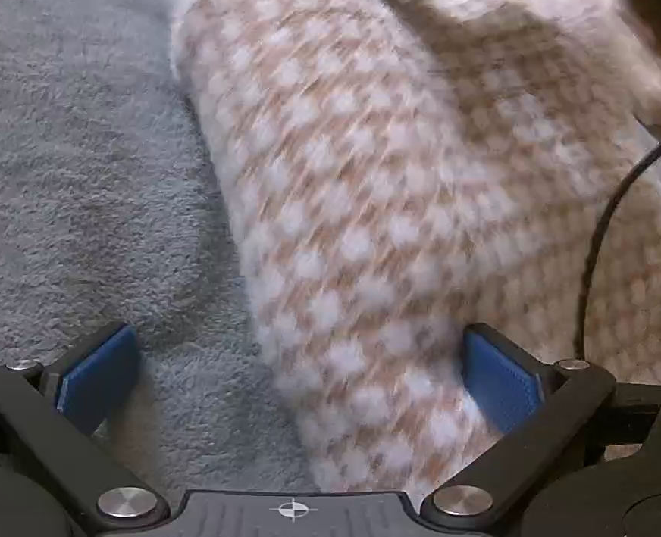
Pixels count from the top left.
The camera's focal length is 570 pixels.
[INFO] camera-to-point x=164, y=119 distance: 0.184 m
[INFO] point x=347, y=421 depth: 0.136 m
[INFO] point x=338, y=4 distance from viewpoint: 0.153 m
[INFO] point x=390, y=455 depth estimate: 0.129 m
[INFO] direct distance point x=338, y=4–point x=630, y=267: 0.124 m
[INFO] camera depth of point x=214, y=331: 0.161 m
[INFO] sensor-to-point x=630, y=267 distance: 0.169 m
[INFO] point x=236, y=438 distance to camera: 0.150 m
